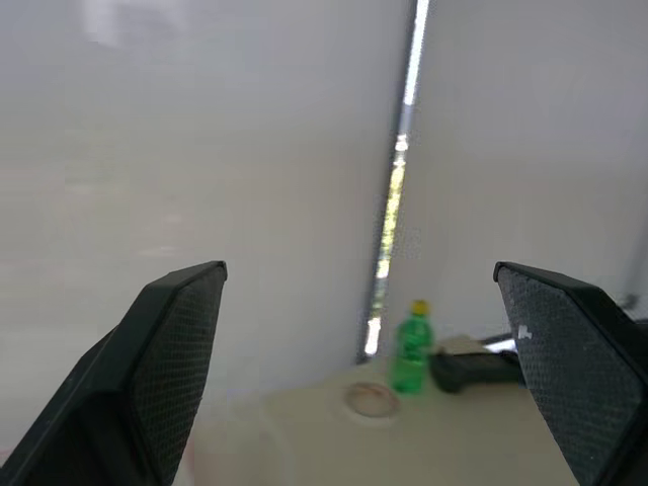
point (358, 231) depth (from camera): 0.805 meters
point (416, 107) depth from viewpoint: 0.789 meters
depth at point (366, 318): 0.874 meters
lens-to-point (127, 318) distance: 0.070 meters
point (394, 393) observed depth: 0.663 meters
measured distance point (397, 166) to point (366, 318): 0.328 meters
